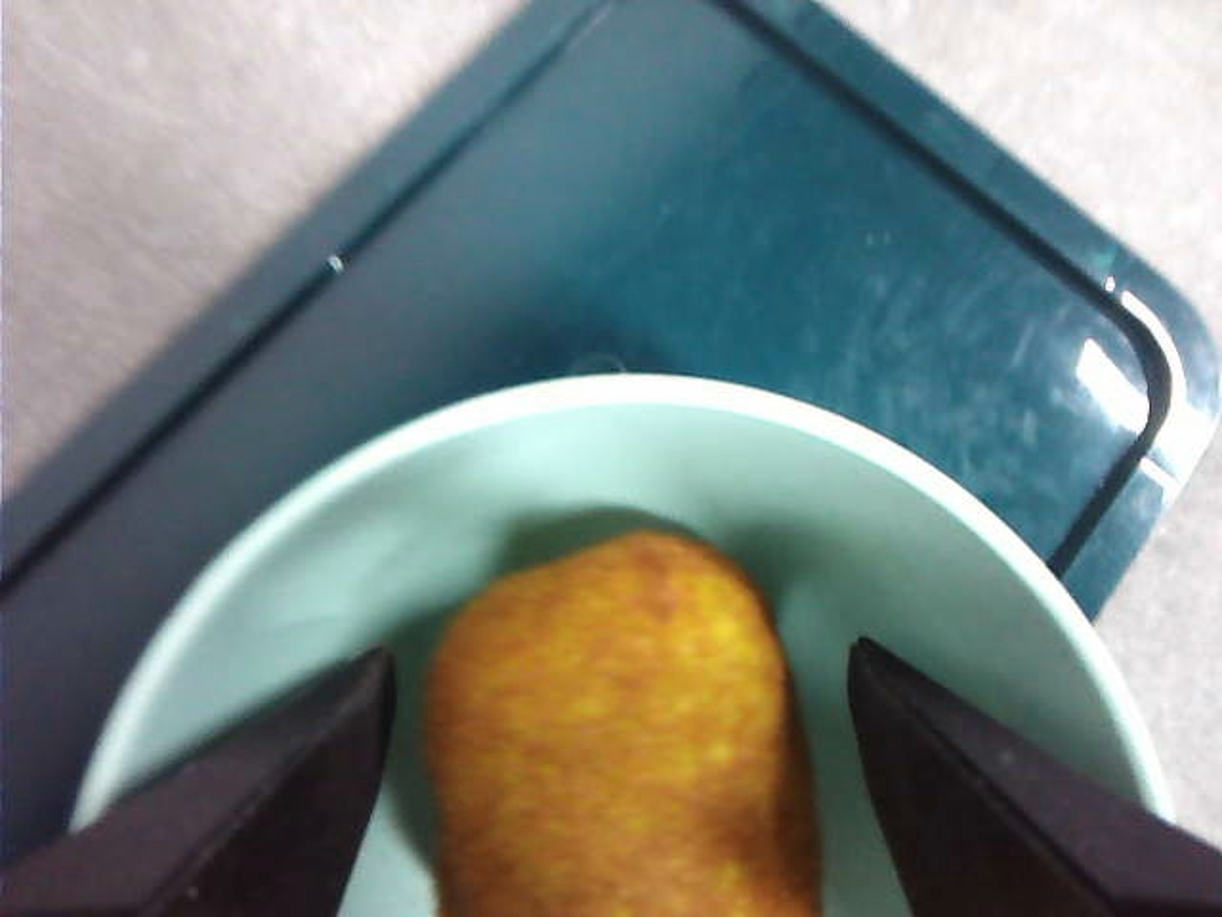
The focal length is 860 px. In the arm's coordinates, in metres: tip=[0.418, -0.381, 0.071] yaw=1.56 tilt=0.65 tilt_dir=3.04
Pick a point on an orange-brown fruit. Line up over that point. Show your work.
Orange-brown fruit: pixel (611, 734)
Spot straight below the gripper: (632, 668)
Offset right in the picture ~ -0.003 m
Offset up in the picture ~ -0.008 m
Picture right, in the arm's axes = (cos(yaw), sin(yaw)) = (cos(1.56), sin(1.56)) = (0.011, 1.000)
Picture up, in the arm's axes = (-sin(yaw), cos(yaw)) = (-1.000, 0.011)
Move = offset right * picture right + offset up * picture up = -0.003 * (0.011, 1.000) + (-0.008) * (-1.000, 0.011) = (0.008, -0.003) m
Target = tip + move = (0.418, -0.381) + (0.008, -0.003) = (0.426, -0.384) m
Distance to move = sqrt(0.008**2 + (-0.003)**2) = 0.009 m
Lined up already (within 0.02 m)? 0.009 < 0.02, so yes
